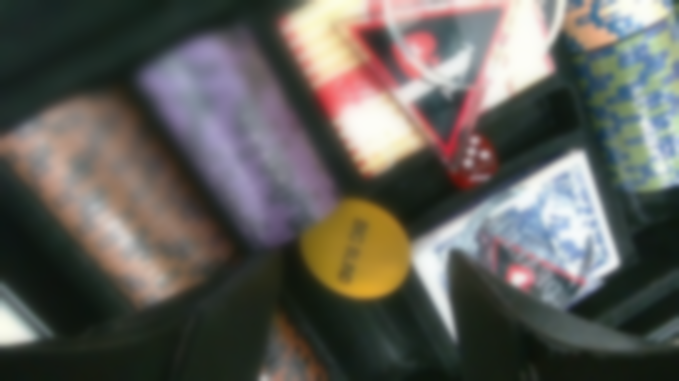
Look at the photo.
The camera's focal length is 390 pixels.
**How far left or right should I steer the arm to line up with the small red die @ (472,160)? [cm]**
Right 4.4 cm

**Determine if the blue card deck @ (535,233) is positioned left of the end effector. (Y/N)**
N

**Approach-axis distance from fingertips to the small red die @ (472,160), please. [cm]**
Roughly 3.3 cm

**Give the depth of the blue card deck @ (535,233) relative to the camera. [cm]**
Roughly 16.8 cm

